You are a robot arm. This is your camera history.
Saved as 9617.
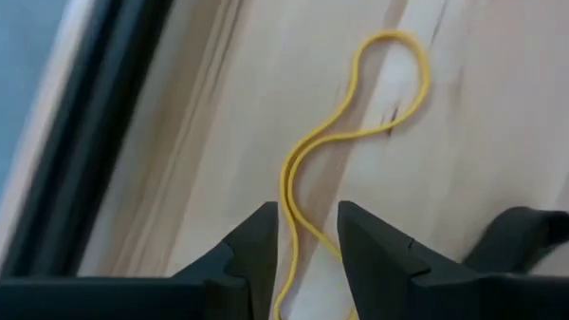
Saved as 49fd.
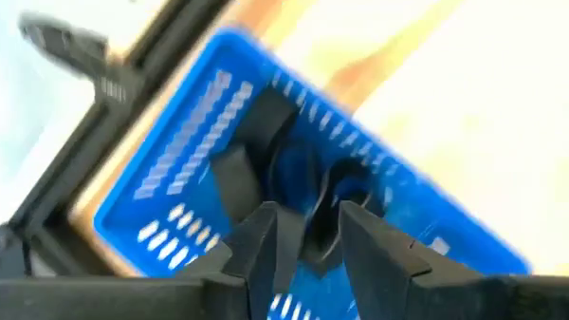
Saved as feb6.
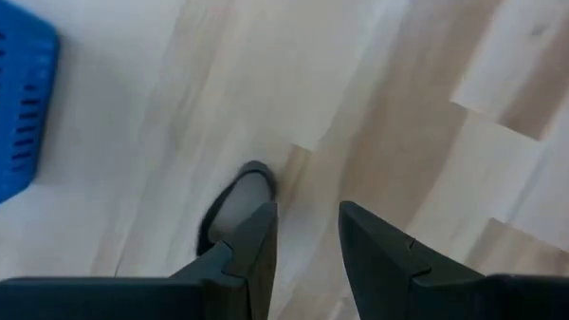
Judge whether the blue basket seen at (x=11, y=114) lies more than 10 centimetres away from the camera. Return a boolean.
True
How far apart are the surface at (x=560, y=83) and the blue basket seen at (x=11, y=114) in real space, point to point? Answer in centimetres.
Taking depth into account, the surface at (x=560, y=83) and the blue basket seen at (x=11, y=114) are 24.9 centimetres apart.
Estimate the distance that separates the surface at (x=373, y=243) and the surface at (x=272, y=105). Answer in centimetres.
In the real scene, the surface at (x=373, y=243) and the surface at (x=272, y=105) are separated by 9.0 centimetres, point to point.
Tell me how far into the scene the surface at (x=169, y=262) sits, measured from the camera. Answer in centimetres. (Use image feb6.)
Relative to the camera, the surface at (x=169, y=262) sits at a depth of 16.7 centimetres.
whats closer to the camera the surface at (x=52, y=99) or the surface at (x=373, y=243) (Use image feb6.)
Of the surface at (x=52, y=99) and the surface at (x=373, y=243), the one in front from the camera's view is the surface at (x=373, y=243).
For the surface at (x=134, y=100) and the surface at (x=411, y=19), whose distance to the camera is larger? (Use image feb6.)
Between the surface at (x=134, y=100) and the surface at (x=411, y=19), the more distant from the lens is the surface at (x=134, y=100).
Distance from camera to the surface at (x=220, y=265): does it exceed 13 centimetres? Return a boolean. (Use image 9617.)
False
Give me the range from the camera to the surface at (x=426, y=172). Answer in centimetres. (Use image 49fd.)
Relative to the camera, the surface at (x=426, y=172) sits at a depth of 16.6 centimetres.
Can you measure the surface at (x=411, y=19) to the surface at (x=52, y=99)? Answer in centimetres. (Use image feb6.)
The actual distance between the surface at (x=411, y=19) and the surface at (x=52, y=99) is close to 18.2 centimetres.
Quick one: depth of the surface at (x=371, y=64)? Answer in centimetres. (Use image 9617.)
The distance from the camera to the surface at (x=371, y=64) is 12.9 centimetres.
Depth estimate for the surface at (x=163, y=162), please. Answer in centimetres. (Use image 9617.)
The depth of the surface at (x=163, y=162) is 13.3 centimetres.
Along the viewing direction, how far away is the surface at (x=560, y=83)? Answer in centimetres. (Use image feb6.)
The distance from the camera to the surface at (x=560, y=83) is 13.2 centimetres.
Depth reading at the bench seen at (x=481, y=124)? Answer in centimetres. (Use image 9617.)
The distance between the camera and the bench seen at (x=481, y=124) comes out to 12.7 centimetres.
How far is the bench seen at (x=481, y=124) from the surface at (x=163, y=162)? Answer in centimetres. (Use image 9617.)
Taking depth into account, the bench seen at (x=481, y=124) and the surface at (x=163, y=162) are 13.6 centimetres apart.
